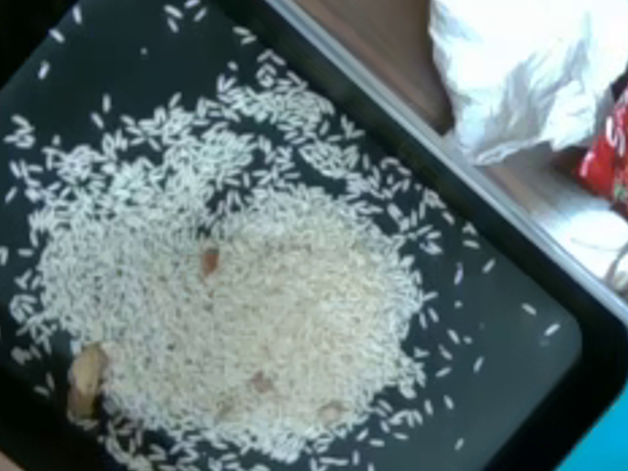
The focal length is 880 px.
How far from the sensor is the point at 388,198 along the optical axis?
1.179 ft

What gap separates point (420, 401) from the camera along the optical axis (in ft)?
1.18

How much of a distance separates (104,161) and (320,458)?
14.9 centimetres

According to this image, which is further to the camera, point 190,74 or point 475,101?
point 190,74

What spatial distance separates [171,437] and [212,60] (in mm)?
153

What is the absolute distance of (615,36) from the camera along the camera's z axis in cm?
30.7

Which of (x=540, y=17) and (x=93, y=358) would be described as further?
(x=93, y=358)

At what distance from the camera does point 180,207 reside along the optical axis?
0.37 m

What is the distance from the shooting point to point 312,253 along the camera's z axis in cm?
36.2

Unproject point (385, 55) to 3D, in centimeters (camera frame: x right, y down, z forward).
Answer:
(3.0, -7.3, 36.0)

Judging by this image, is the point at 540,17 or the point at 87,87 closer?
the point at 540,17

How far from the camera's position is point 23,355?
374mm

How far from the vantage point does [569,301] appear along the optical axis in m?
0.35

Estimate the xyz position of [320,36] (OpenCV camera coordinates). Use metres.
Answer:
(0.003, -0.061, 0.276)

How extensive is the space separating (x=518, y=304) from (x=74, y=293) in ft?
0.59

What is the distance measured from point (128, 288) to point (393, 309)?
0.11 m

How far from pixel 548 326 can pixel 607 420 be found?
0.05 m

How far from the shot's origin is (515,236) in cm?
35.0

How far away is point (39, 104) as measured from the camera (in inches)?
14.61

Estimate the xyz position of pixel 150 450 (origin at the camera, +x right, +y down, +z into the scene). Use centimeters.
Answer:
(-6.5, 8.8, 36.9)

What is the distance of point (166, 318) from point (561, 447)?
167 mm
